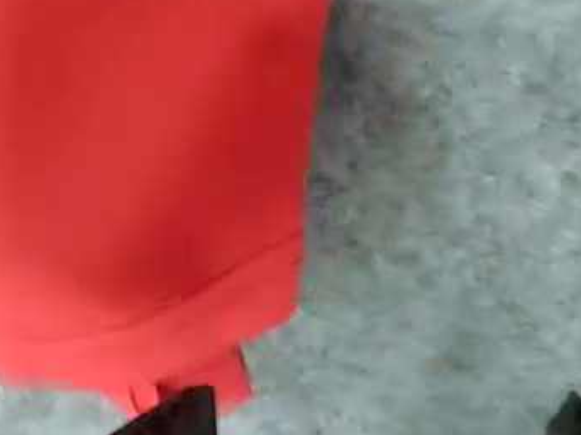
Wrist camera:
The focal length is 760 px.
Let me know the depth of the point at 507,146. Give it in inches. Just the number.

6.5

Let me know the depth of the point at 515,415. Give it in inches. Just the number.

6.9

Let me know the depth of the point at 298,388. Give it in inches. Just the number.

7.0

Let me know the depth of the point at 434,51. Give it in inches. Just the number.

6.3

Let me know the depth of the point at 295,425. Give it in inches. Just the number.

7.0

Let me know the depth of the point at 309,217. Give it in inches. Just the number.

6.6

